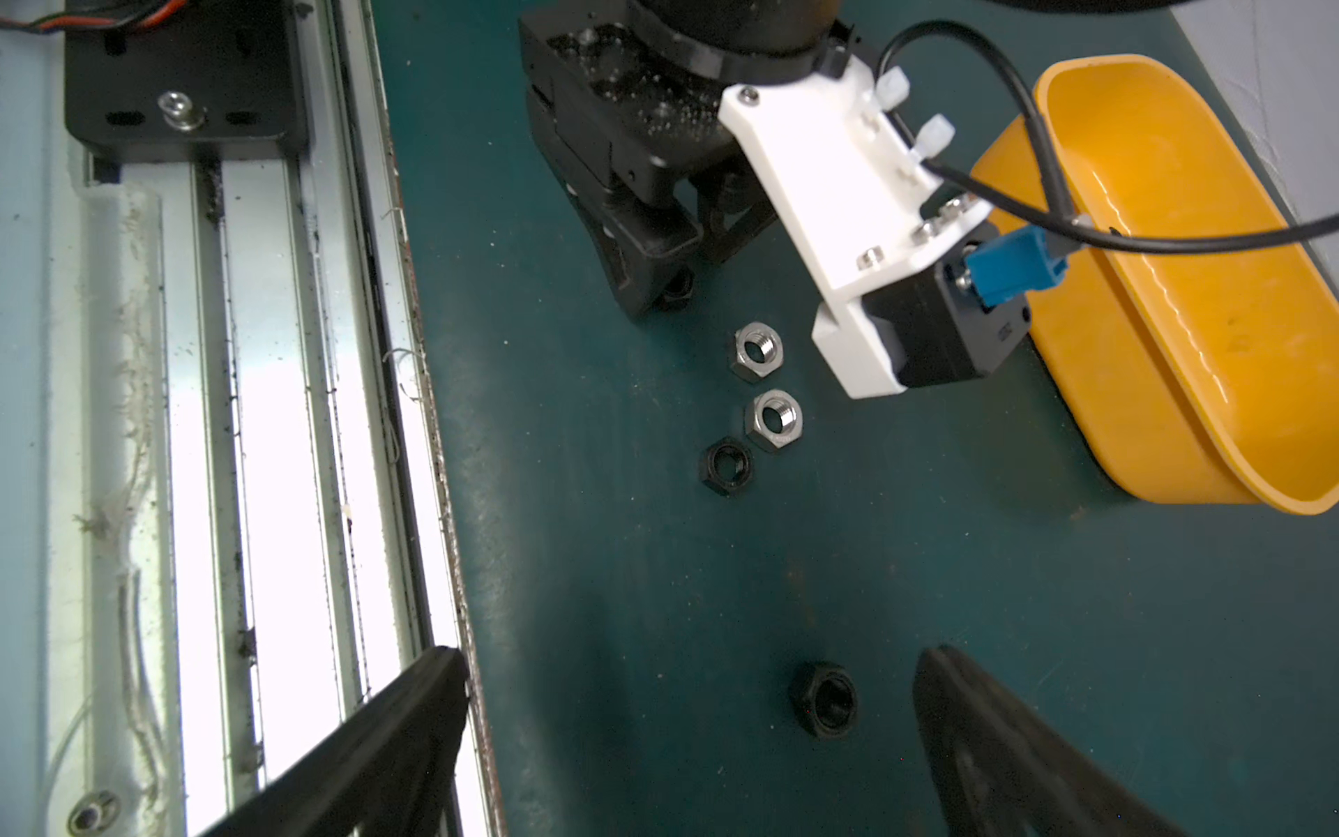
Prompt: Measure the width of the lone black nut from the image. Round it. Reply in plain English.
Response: My estimate is 3 centimeters.

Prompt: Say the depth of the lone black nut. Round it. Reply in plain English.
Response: Its depth is about 19 centimeters.

